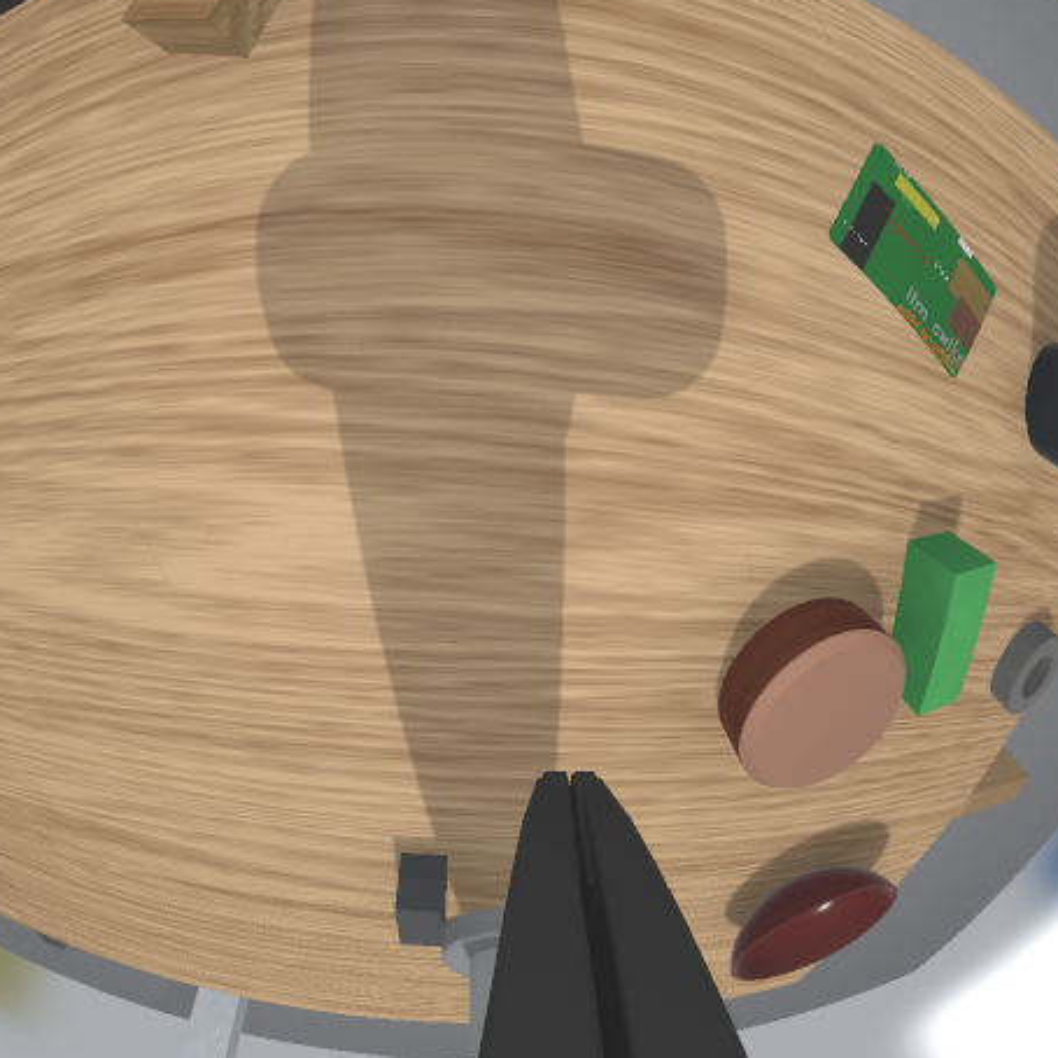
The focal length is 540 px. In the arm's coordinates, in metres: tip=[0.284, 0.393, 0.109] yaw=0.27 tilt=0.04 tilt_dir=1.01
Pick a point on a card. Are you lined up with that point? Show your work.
Card: pixel (914, 257)
Going straight down, the gripper lands at: (529, 599)
Offset right in the image ~ 0.140 m
Offset up in the image ~ 0.151 m
Image right, in the arm's axes = (cos(yaw), sin(yaw)) = (cos(0.27), sin(0.27)) = (0.964, 0.267)
Image up, in the arm's axes = (-sin(yaw), cos(yaw)) = (-0.267, 0.964)
Move = offset right * image right + offset up * image up = 0.140 * (0.964, 0.267) + 0.151 * (-0.267, 0.964) = (0.095, 0.183) m
Goal = tip + move = (0.284, 0.393) + (0.095, 0.183) = (0.379, 0.576) m
Length of the move = sqrt(0.095**2 + 0.183**2) = 0.206 m
Lined up (within 0.02 m)? 0.206 >= 0.02, so no
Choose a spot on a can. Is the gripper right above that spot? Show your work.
Can: pixel (812, 693)
Going straight down, the gripper lands at: (529, 599)
Offset right in the image ~ 0.109 m
Offset up in the image ~ -0.018 m
Image right, in the arm's axes = (cos(yaw), sin(yaw)) = (cos(0.27), sin(0.27)) = (0.964, 0.267)
Image up, in the arm's axes = (-sin(yaw), cos(yaw)) = (-0.267, 0.964)
Move = offset right * image right + offset up * image up = 0.109 * (0.964, 0.267) + (-0.018) * (-0.267, 0.964) = (0.110, 0.012) m
Goal = tip + move = (0.284, 0.393) + (0.110, 0.012) = (0.394, 0.405) m
Length of the move = sqrt(0.110**2 + 0.012**2) = 0.111 m
Lined up (within 0.02 m)? 0.111 >= 0.02, so no
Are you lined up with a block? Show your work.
Block: pixel (422, 900)
Going straight down, the gripper lands at: (529, 599)
Offset right in the image ~ -0.041 m
Offset up in the image ~ -0.159 m
Image right, in the arm's axes = (cos(yaw), sin(yaw)) = (cos(0.27), sin(0.27)) = (0.964, 0.267)
Image up, in the arm's axes = (-sin(yaw), cos(yaw)) = (-0.267, 0.964)
Move = offset right * image right + offset up * image up = -0.041 * (0.964, 0.267) + (-0.159) * (-0.267, 0.964) = (0.003, -0.164) m
Goal = tip + move = (0.284, 0.393) + (0.003, -0.164) = (0.287, 0.229) m
Length of the move = sqrt(0.003**2 + (-0.164)**2) = 0.164 m
Lined up (within 0.02 m)? 0.164 >= 0.02, so no
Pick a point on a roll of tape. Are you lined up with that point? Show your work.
Roll of tape: pixel (1019, 662)
Going straight down, the gripper lands at: (529, 599)
Offset right in the image ~ 0.300 m
Offset up in the image ~ -0.025 m
Image right, in the arm's axes = (cos(yaw), sin(yaw)) = (cos(0.27), sin(0.27)) = (0.964, 0.267)
Image up, in the arm's axes = (-sin(yaw), cos(yaw)) = (-0.267, 0.964)
Move = offset right * image right + offset up * image up = 0.300 * (0.964, 0.267) + (-0.025) * (-0.267, 0.964) = (0.296, 0.056) m
Goal = tip + move = (0.284, 0.393) + (0.296, 0.056) = (0.580, 0.449) m
Length of the move = sqrt(0.296**2 + 0.056**2) = 0.301 m
Lined up (within 0.02 m)? 0.301 >= 0.02, so no
